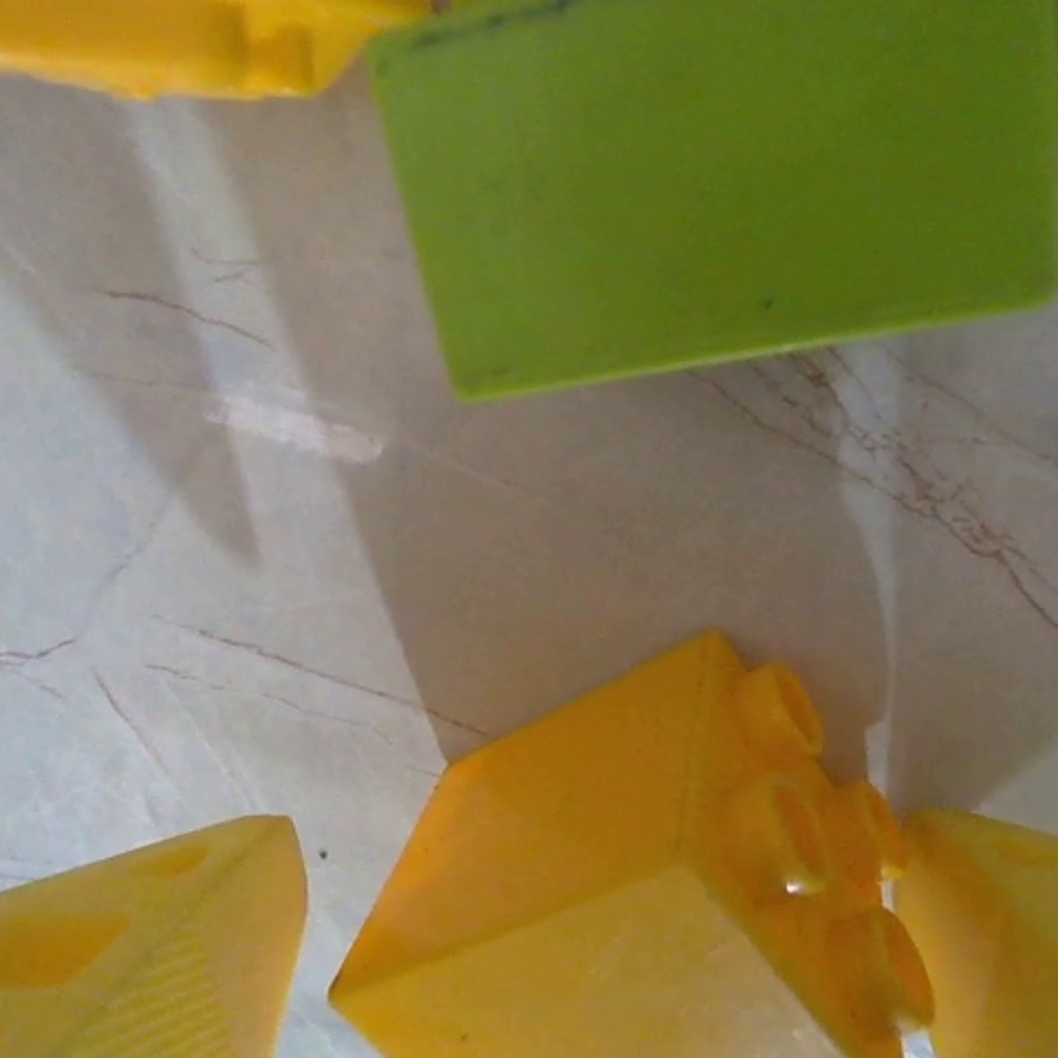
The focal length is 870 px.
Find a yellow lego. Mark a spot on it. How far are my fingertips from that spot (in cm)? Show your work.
Where the fingertips would meet: pixel (596, 858), depth: about 9.3 cm
Yellow lego: pixel (644, 876), depth: about 6.0 cm
Forward = object depth - fingertip depth = 6.0 - 9.3 = -3.3 cm
Right of the fingertips: about 0.3 cm
Down from the fingertips: about -1.1 cm
Distance = sqrt(forward^2 + right^2 + down^2) = sqrt((-3.3)^2 + 0.3^2 + (-1.1)^2) = 3.5 cm
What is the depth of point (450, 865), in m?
0.079
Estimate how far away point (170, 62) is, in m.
0.046
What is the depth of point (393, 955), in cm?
7.1
